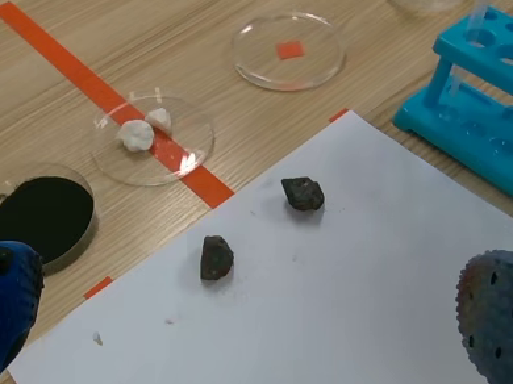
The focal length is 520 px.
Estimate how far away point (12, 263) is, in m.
0.106
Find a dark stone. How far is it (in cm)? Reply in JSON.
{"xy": [217, 255], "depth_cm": 30.9}
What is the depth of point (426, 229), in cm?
32.8
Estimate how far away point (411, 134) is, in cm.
37.2
